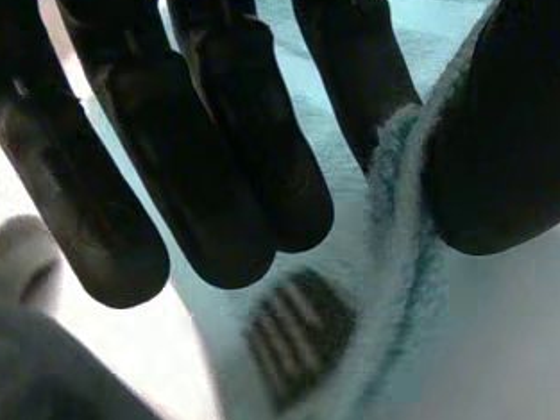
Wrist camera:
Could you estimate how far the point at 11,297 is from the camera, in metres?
0.311 metres from the camera.

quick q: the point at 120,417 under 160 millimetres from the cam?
yes

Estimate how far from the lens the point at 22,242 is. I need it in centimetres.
Roughly 33.0 centimetres.

